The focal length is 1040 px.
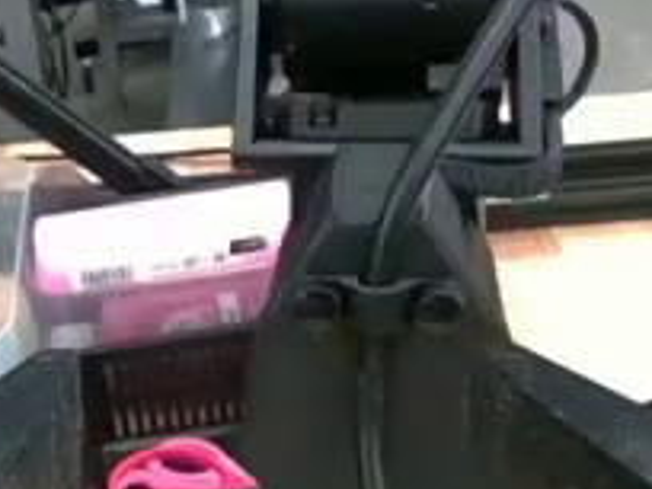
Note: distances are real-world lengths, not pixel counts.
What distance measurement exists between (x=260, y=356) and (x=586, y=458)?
0.140m

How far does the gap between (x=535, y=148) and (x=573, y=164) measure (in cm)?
47.2

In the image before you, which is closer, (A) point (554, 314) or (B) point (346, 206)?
(B) point (346, 206)

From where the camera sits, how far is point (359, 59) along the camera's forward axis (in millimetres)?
264

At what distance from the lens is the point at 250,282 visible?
51.4 cm

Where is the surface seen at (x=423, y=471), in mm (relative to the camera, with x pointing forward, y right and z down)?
(225, 20, 48)

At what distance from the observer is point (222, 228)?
526mm

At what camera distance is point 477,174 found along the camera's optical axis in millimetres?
255

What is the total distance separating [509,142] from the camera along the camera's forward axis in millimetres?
256

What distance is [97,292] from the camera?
506mm

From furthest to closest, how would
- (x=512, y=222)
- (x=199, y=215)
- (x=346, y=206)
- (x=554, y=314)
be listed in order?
(x=512, y=222) → (x=554, y=314) → (x=199, y=215) → (x=346, y=206)

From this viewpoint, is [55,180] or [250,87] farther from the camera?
[55,180]

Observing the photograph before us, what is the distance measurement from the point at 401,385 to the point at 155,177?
41.1cm

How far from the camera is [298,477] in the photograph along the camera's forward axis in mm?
229

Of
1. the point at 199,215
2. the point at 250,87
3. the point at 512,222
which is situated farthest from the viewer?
the point at 512,222

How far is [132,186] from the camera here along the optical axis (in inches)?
23.87

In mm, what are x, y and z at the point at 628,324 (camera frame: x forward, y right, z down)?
(585, 160, 43)

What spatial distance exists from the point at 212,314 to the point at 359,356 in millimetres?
305

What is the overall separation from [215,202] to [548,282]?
0.679ft

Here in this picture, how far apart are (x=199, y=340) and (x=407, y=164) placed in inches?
11.33

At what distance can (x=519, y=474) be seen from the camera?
9.6 centimetres

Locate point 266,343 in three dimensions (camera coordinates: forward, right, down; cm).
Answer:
(21.8, -1.3, 2.1)
